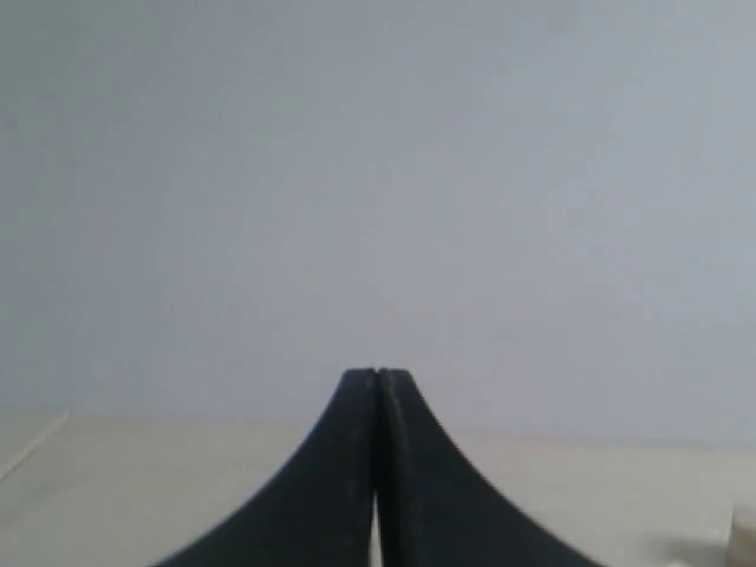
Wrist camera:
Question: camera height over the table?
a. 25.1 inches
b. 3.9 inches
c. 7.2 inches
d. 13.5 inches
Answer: d

